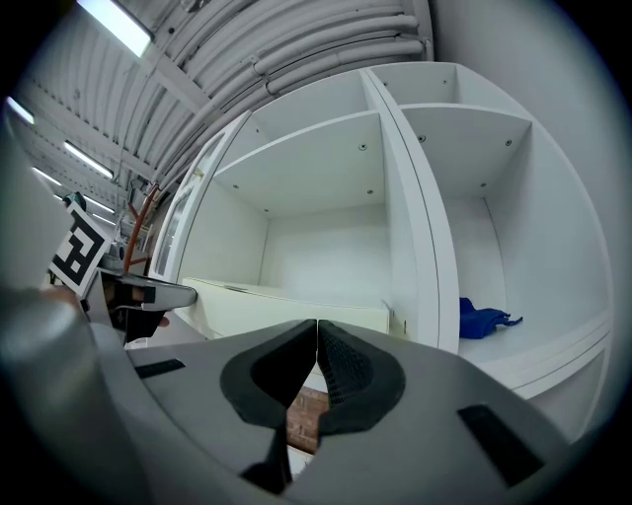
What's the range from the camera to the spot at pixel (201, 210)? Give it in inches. 12 in
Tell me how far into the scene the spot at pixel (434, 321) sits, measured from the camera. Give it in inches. 3 in
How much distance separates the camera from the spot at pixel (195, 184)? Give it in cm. 32 cm
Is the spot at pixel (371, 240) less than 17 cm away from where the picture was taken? no
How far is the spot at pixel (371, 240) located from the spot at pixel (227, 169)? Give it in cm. 38 cm
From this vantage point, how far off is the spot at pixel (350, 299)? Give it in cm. 34 cm
